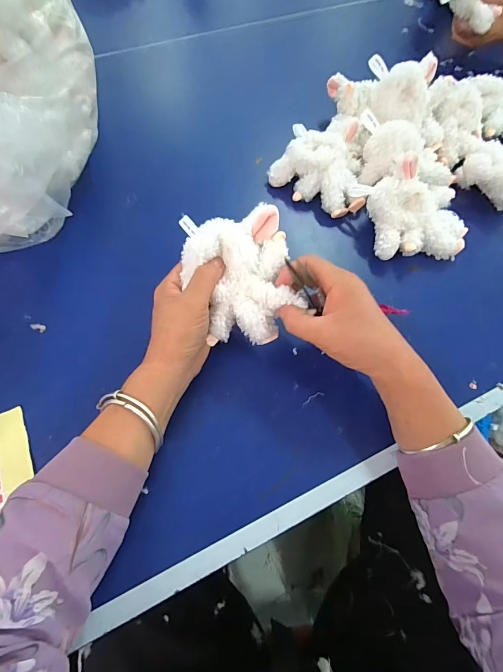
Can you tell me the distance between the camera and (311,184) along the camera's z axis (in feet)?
1.53

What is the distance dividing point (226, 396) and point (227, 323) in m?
0.08

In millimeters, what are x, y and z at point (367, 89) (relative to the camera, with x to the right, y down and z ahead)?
(167, -354, 508)

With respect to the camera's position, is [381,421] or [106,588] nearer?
[106,588]

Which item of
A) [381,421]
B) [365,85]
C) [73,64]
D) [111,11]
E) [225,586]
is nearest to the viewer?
[381,421]

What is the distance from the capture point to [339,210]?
461 mm

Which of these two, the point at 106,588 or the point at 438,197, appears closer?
the point at 106,588

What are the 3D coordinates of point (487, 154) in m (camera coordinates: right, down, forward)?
(0.310, -0.238, 0.464)

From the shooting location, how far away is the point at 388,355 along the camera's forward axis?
300 mm

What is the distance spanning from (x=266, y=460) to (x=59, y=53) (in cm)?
47.5

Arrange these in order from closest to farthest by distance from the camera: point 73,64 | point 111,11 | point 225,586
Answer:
1. point 73,64
2. point 225,586
3. point 111,11

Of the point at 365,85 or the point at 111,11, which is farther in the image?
the point at 111,11

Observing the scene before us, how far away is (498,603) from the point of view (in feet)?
0.91

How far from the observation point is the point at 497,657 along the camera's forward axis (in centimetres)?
26.1

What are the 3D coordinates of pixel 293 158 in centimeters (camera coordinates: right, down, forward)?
(5.5, -23.2, 46.4)

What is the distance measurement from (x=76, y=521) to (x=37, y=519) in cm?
2.6

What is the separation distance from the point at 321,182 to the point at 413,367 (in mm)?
282

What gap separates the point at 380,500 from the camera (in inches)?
19.26

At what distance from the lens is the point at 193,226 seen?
1.156 ft

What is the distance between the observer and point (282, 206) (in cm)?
47.7

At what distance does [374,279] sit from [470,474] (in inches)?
9.37

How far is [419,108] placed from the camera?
1.552 ft

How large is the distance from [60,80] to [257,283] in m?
0.31
